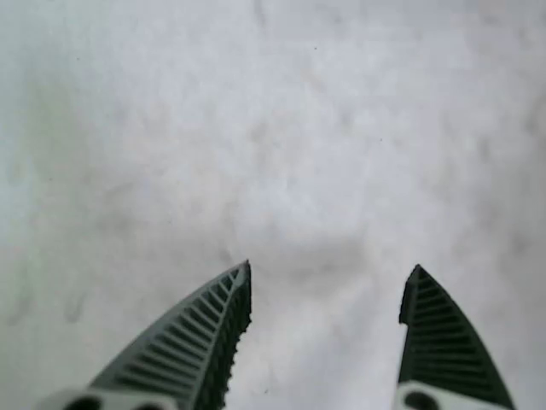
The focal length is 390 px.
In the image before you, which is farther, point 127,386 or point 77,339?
point 77,339

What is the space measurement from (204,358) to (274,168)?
65mm

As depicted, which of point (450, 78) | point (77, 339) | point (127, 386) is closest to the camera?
point (127, 386)

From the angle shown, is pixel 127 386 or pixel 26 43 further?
pixel 26 43

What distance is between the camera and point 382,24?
12.0 cm

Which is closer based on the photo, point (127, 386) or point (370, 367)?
point (127, 386)

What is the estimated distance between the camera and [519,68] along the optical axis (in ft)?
0.383

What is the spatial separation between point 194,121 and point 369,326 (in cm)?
8.9

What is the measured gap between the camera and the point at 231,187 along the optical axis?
0.131 m

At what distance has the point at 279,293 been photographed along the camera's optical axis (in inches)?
5.15

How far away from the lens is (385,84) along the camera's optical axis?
4.80 inches

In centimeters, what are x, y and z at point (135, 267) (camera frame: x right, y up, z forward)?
(-4.5, -2.4, 13.7)

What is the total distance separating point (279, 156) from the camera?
5.03 inches

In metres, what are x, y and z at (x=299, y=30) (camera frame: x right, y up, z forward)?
(0.011, 0.054, 0.124)

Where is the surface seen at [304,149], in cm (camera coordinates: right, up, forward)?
(1.3, 1.7, 12.7)

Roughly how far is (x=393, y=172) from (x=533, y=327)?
0.217 ft

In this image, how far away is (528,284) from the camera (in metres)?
0.122

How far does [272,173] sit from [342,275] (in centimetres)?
4.1

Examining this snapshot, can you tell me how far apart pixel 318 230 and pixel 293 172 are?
0.021m

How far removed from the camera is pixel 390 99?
0.400 ft

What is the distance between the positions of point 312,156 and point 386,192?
0.086ft

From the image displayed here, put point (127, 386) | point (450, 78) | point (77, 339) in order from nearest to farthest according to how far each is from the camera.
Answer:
1. point (127, 386)
2. point (450, 78)
3. point (77, 339)

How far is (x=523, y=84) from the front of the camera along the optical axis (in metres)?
0.117
